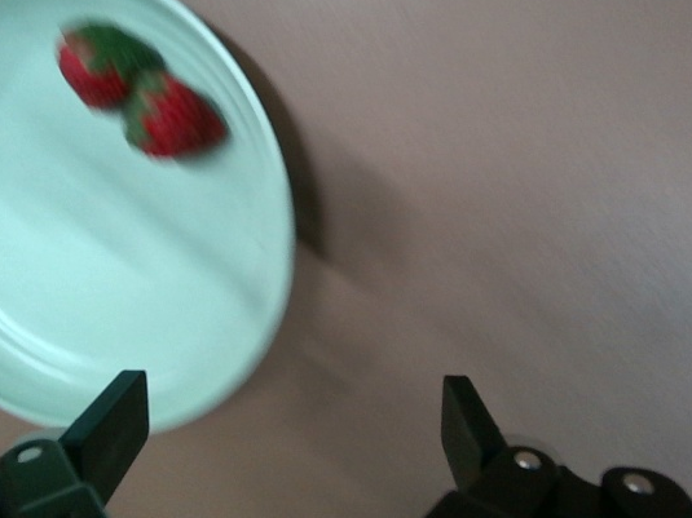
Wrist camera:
Q1. how far ahead of the gripper tips is the pale green plate located at (x=65, y=286) along its axis
In cm, please. Roughly is fine. Leave out the unit.
A1. 7

Q2. I need to center on the pale green plate located at (x=65, y=286). Shift left or right?
A2. left

Q3. Is the pale green plate located at (x=65, y=286) higher or lower than the gripper's aim point in the wrist camera, and by what distance (cm)? Roughly is fine.
A3. up 2

